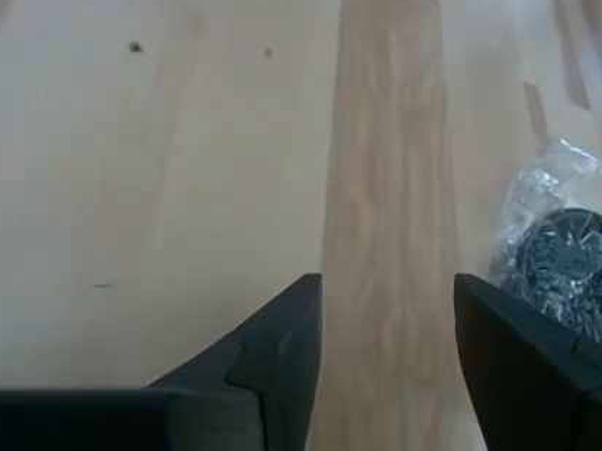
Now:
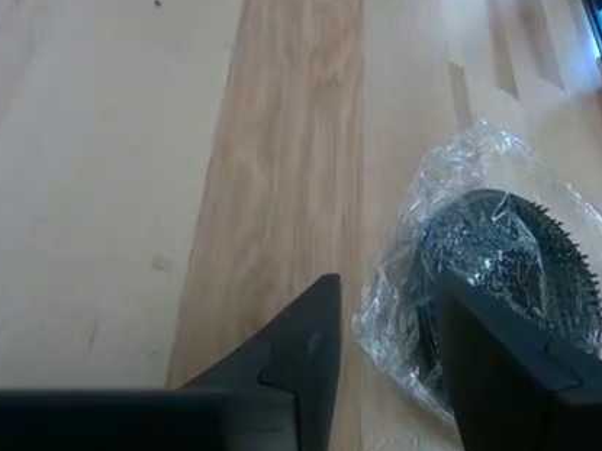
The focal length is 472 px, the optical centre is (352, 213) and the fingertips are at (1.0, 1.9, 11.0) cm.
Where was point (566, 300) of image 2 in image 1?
out of view
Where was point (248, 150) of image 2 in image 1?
[356, 185]
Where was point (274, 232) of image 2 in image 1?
[384, 263]
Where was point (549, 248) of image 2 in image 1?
out of view
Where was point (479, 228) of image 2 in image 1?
[567, 250]
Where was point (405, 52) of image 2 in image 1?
[482, 75]
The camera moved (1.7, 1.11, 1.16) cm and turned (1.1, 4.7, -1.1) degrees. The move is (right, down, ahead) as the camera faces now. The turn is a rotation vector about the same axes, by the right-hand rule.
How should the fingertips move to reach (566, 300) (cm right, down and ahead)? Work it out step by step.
Match in image 1: out of view, so can't triangulate
Estimated depth ≈ 15.4 cm
Right of the camera = (x - centre x) × depth / focal length = (566 - 352) × 15.4 / 472 = 7.0 cm
Down from the camera = (y - centre y) × depth / focal length = (300 - 213) × 15.4 / 472 = 2.8 cm
From the fingertips = (right, down, depth) - fingertips = (7.0, 2.8, 15.4) - (1.0, 1.9, 11.0) = (6.0, 0.9, 4.4) cm
Between the fingers? no
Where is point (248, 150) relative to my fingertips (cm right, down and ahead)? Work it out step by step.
Match in image 1: (356, 185)
Lens distortion: small
Without the rotation = (356, 185) rotated by (-1.1, -4.7, 1.1) degrees = (318, 194)
Shift in x = 318 - 248 = 70 px
Pixels from centre = 318 - 352 = -34 px
Depth = (focal length × move right - pixels from centre × move ahead) / shift = (472 × 1.7 - (-34) × 1.16) / 70 = (802.4 - (-39.44)) / 70 = 841.84 / 70 = 12.0 cm
Right of the camera = (x - centre x) × depth / focal length = (248 - 352) × 12.0 / 472 = -2.6 cm
Down from the camera = (y - centre y) × depth / focal length = (150 - 213) × 12.0 / 472 = -1.6 cm
From the fingertips = (right, down, depth) - fingertips = (-2.6, -1.6, 12.0) - (1.0, 1.9, 11.0) = (-3.6, -3.5, 1.0) cm
Between the fingers? no
